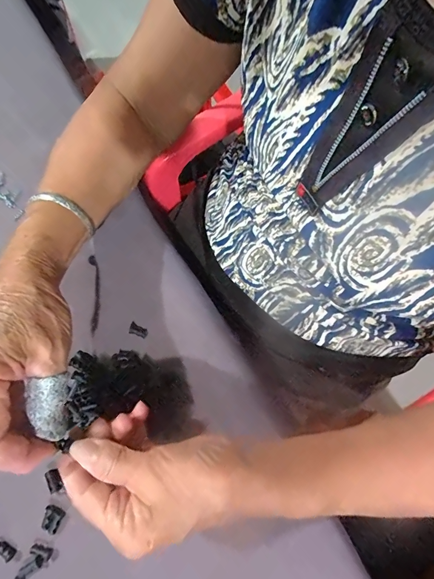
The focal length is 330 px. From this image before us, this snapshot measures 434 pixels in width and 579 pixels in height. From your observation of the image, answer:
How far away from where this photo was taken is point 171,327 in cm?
31.5

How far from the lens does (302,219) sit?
26.2 cm

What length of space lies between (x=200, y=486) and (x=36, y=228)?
20.8 centimetres

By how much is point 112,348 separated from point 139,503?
145 mm

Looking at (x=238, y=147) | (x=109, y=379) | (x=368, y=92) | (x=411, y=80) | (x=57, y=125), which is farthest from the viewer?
(x=57, y=125)

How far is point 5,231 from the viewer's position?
0.35 metres

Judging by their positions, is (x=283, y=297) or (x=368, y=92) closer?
(x=368, y=92)

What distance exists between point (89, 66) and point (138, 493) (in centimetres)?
123.9

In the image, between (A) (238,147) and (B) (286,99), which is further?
(A) (238,147)

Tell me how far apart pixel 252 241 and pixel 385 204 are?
136mm

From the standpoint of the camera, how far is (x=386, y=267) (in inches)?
8.78

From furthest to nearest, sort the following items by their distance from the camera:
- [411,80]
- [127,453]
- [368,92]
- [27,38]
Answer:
[27,38] > [127,453] > [368,92] > [411,80]

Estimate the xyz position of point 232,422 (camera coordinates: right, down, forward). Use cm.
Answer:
(1.4, 11.9, 29.3)

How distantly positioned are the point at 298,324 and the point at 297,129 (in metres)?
0.17

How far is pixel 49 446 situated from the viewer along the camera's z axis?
0.21 meters

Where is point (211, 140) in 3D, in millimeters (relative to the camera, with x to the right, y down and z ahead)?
(-7, -190, 419)

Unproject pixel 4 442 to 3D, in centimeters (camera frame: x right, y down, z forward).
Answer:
(-11.8, 8.5, 18.2)

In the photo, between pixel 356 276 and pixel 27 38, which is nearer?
pixel 356 276

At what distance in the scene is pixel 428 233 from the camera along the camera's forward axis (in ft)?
0.63

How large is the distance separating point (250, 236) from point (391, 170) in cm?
14.9

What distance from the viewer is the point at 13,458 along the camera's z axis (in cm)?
18.6

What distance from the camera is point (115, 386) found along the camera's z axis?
0.29 meters

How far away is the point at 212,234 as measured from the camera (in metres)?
0.36
